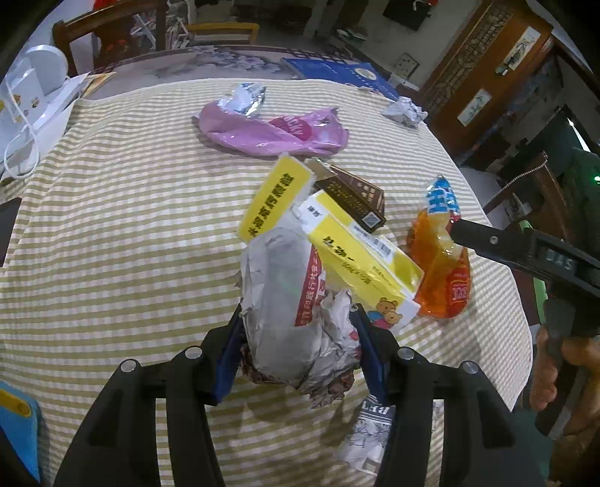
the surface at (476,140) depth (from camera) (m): 1.666
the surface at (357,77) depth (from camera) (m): 0.397
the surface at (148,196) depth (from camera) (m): 0.165
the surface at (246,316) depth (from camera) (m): 0.090
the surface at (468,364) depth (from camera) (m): 0.061
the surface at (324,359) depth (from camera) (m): 0.088
